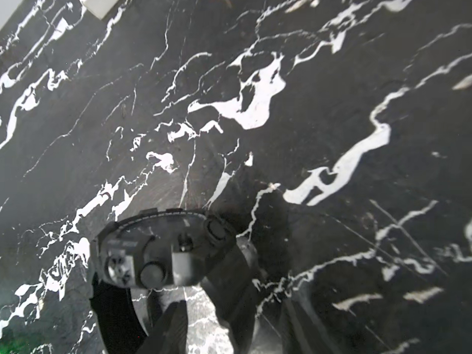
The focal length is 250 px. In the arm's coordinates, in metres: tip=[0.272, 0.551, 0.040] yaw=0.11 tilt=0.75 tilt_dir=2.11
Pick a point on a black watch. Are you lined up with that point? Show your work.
Black watch: at (158, 249)
Going straight down, the gripper lands at: (251, 313)
Offset right in the image ≈ -0.025 m
Offset up in the image ≈ 0.023 m
Image right, in the arm's axes = (cos(yaw), sin(yaw)) = (cos(0.11), sin(0.11)) = (0.994, 0.110)
Image up, in the arm's axes = (-sin(yaw), cos(yaw)) = (-0.110, 0.994)
Move = offset right · image right + offset up · image up = -0.025 · (0.994, 0.110) + 0.023 · (-0.110, 0.994) = (-0.027, 0.020) m
Target = tip + move = (0.272, 0.551) + (-0.027, 0.020) = (0.245, 0.571) m
Length of the move = √((-0.027)² + 0.020²) = 0.034 m
Lined up (within 0.02 m)? 0.034 ≥ 0.02, so no
